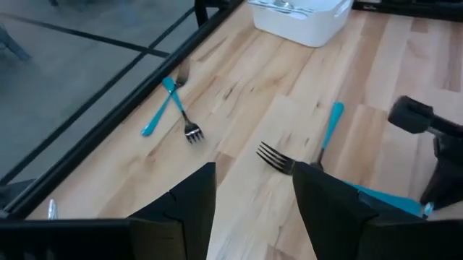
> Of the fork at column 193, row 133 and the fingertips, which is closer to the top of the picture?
the fork at column 193, row 133
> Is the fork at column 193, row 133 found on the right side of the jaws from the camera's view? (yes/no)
no
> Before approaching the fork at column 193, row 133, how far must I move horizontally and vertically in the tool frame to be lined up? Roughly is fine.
3 in to the left, 3 in down
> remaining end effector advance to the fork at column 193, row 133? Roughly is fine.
about 10 in
